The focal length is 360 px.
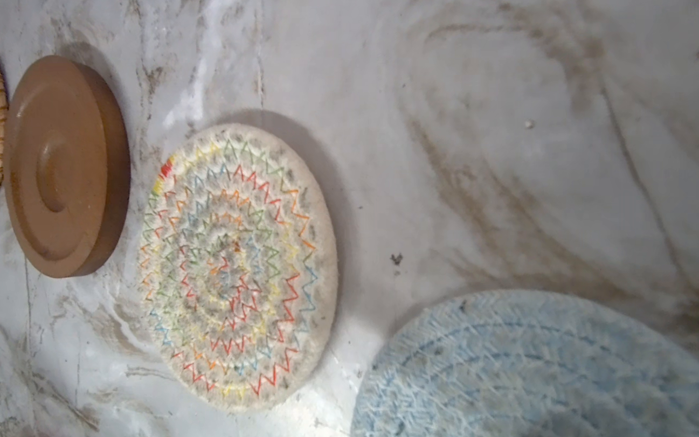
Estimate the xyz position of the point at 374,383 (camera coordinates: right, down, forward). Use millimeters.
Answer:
(8, 49, 110)

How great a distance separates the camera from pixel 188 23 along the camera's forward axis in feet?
0.525

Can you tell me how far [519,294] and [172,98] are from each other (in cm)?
15.7

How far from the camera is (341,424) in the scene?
0.405ft

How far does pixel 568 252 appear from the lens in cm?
9.6

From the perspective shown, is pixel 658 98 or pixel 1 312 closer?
pixel 658 98

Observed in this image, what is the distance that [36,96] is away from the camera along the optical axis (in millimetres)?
199

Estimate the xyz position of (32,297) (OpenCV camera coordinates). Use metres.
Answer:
(-0.209, 0.049, 0.226)

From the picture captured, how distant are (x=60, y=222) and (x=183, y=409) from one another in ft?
0.388

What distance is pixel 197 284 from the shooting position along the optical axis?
148 mm

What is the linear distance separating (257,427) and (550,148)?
0.139 meters

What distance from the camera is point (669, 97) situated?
0.089 m

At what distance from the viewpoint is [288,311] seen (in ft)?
0.413

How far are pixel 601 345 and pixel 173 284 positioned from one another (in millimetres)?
152

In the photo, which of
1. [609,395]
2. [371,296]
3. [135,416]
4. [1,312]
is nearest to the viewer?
[609,395]

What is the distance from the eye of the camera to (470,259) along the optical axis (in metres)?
0.106

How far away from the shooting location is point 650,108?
0.295 feet

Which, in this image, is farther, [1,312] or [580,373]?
[1,312]

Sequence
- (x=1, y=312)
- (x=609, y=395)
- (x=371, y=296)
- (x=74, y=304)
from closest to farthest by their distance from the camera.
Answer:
(x=609, y=395) < (x=371, y=296) < (x=74, y=304) < (x=1, y=312)

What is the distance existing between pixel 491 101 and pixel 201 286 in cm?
12.2

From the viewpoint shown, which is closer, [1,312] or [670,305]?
[670,305]

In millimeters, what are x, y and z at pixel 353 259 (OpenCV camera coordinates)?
(1, 14, 123)

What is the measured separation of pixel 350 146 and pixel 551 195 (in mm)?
61
